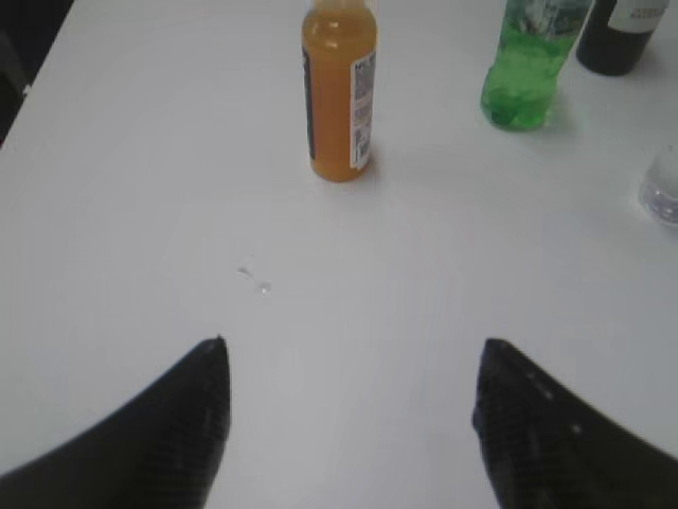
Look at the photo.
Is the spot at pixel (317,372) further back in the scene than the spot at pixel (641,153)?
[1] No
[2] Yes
1
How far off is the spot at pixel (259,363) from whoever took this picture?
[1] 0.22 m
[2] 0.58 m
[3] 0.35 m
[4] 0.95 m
3
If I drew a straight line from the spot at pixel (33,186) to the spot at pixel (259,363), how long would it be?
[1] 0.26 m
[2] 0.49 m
1
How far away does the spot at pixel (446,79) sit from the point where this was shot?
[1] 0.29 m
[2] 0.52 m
2
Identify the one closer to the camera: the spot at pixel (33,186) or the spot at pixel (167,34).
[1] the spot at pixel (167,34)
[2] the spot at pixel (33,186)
2
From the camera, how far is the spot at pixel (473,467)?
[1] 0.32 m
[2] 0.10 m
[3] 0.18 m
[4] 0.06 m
1
